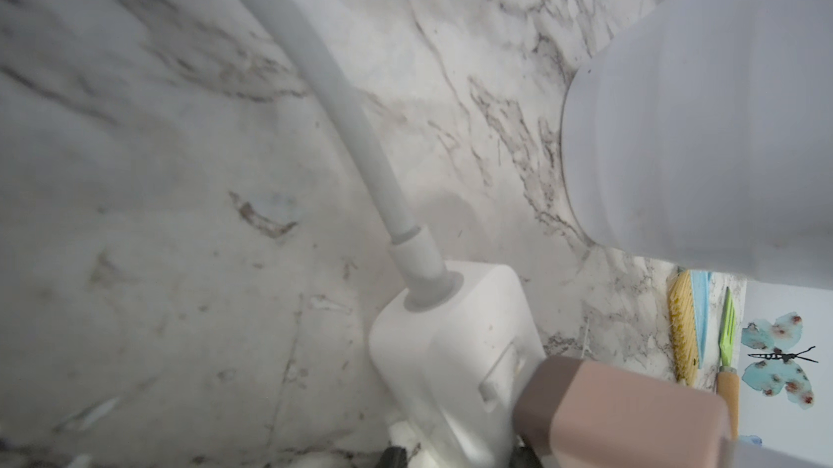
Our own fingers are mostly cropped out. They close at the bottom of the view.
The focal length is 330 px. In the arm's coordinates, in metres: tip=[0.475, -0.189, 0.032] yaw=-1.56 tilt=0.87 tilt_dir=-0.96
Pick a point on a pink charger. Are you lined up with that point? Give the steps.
Pink charger: at (622, 432)
Going straight down, the gripper lands at: (453, 460)
Offset right in the picture ≈ 0.013 m
Offset up in the picture ≈ 0.017 m
Picture right, in the arm's axes = (cos(yaw), sin(yaw)) = (cos(-1.56), sin(-1.56)) = (0.011, -1.000)
Picture up, in the arm's axes = (-sin(yaw), cos(yaw)) = (1.000, 0.011)
Move = offset right × picture right + offset up × picture up = 0.013 × (0.011, -1.000) + 0.017 × (1.000, 0.011) = (0.017, -0.013) m
New position = tip + move = (0.475, -0.189) + (0.017, -0.013) = (0.492, -0.202) m
Distance to move = √(0.017² + (-0.013)²) = 0.021 m
Lined up (within 0.02 m)? 0.021 ≥ 0.02, so no
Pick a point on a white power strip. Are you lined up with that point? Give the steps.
White power strip: at (451, 360)
Going straight down, the gripper lands at: (453, 460)
Offset right in the picture ≈ -0.013 m
Offset up in the picture ≈ 0.032 m
Picture right, in the arm's axes = (cos(yaw), sin(yaw)) = (cos(-1.56), sin(-1.56)) = (0.011, -1.000)
Picture up, in the arm's axes = (-sin(yaw), cos(yaw)) = (1.000, 0.011)
Move = offset right × picture right + offset up × picture up = -0.013 × (0.011, -1.000) + 0.032 × (1.000, 0.011) = (0.032, 0.013) m
New position = tip + move = (0.475, -0.189) + (0.032, 0.013) = (0.507, -0.176) m
Distance to move = √(0.032² + 0.013²) = 0.035 m
Lined up (within 0.02 m)? 0.035 ≥ 0.02, so no
